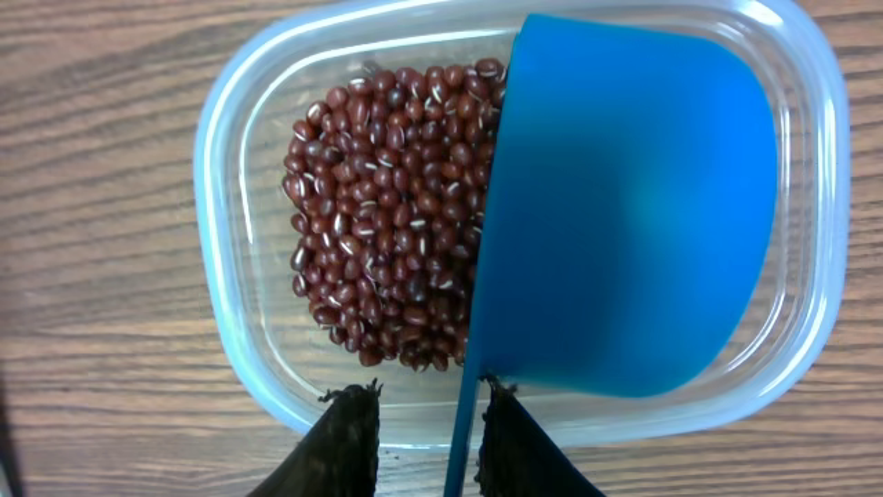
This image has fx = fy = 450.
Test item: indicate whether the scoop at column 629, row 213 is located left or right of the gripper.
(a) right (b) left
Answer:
a
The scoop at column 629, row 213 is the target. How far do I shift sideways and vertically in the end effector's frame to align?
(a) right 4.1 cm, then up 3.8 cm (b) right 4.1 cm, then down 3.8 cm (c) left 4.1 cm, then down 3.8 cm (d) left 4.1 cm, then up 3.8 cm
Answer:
a
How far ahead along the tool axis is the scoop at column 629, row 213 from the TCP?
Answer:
1.8 cm
